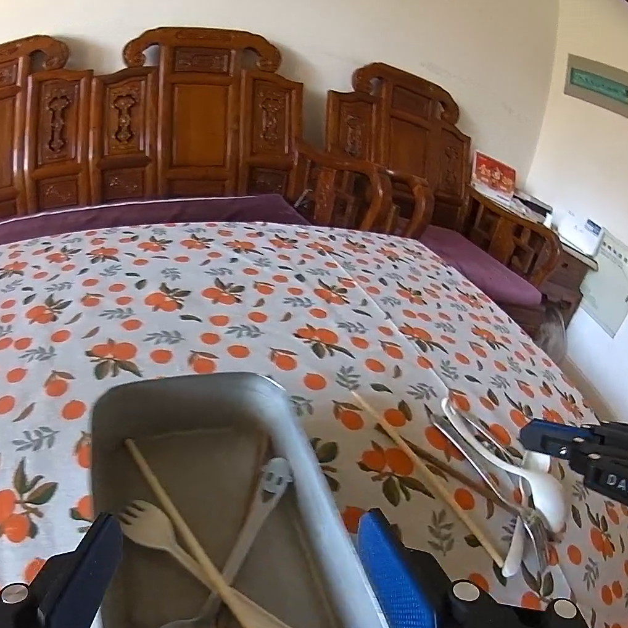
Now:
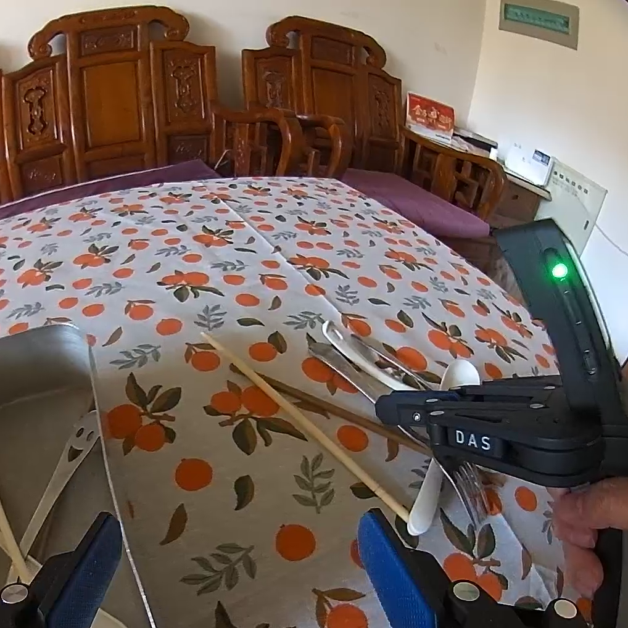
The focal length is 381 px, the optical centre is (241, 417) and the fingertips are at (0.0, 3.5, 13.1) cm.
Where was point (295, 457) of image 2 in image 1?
[427, 511]
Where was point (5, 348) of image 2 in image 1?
[192, 385]
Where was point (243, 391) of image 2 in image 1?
[385, 451]
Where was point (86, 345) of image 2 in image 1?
[279, 399]
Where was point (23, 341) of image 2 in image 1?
[212, 382]
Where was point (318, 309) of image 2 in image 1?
[430, 382]
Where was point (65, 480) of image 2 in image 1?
[262, 519]
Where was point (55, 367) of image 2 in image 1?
[233, 409]
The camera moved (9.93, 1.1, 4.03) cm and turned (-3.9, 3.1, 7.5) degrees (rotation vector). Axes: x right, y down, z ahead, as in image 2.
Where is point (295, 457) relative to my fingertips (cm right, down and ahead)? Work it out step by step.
Match in image 1: (427, 511)
Lens distortion: too large to triangulate
Depth ≈ 22.2 cm
Right of the camera = (x − centre x) × depth / focal length = (295 − 241) × 22.2 / 381 = 3.1 cm
Down from the camera = (y − centre y) × depth / focal length = (457 − 417) × 22.2 / 381 = 2.3 cm
From the fingertips = (right, down, depth) − fingertips = (3.1, 2.3, 22.2) − (0.0, 3.5, 13.1) = (3.1, -1.2, 9.1) cm
Would closing now pinch that exact spot? no
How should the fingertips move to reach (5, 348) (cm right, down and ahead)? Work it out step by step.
Match in image 1: (192, 385)
Lens distortion: too large to triangulate
Depth ≈ 20.4 cm
Right of the camera ≈ -14.9 cm
Down from the camera ≈ -4.3 cm
From the fingertips = (right, down, depth) − fingertips = (-14.9, -4.3, 20.4) − (0.0, 3.5, 13.1) = (-14.9, -7.8, 7.3) cm
Would closing now pinch that exact spot? no
